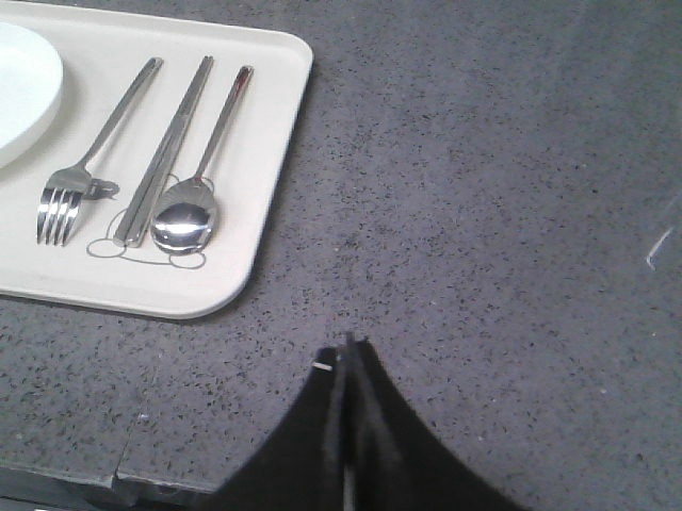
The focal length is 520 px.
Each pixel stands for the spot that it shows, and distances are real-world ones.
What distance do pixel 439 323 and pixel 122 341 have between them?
0.543 feet

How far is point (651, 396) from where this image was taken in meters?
0.262

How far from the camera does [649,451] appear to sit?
0.245m

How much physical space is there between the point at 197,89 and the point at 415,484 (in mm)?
376

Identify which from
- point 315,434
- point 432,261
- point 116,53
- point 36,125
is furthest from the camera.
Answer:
point 116,53

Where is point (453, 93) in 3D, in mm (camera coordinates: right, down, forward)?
(90, -116, 408)

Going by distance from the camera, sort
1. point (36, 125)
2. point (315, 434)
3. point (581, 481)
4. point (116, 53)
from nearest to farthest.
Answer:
1. point (315, 434)
2. point (581, 481)
3. point (36, 125)
4. point (116, 53)

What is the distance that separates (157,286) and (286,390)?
0.094 meters

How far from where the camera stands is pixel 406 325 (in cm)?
28.0

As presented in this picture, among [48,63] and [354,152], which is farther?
[48,63]

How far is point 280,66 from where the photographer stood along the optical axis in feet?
1.375

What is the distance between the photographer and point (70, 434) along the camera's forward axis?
240 millimetres

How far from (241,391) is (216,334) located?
0.112 ft

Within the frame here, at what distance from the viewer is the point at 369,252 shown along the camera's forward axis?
0.309m

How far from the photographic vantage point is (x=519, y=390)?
10.28 inches

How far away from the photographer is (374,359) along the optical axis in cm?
10.6

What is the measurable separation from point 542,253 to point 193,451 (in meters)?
0.220

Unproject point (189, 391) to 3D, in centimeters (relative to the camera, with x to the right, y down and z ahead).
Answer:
(-7.2, 7.1, 25.4)

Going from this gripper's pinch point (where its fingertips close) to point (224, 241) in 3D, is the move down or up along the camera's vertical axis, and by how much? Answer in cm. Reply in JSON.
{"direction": "up", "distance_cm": 3.3}

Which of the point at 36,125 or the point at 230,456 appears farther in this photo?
the point at 36,125

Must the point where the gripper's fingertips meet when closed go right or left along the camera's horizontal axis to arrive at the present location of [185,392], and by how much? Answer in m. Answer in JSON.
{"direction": "left", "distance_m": 0.076}

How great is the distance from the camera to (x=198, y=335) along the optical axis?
0.273 m

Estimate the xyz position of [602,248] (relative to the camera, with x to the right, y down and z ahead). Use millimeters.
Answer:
(159, 3, 318)

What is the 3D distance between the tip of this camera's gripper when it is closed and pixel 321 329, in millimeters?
161

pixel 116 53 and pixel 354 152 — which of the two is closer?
pixel 354 152

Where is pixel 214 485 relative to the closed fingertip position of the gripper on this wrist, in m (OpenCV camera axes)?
(-0.056, 0.073, 0.112)

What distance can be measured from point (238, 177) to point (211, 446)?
6.74 inches
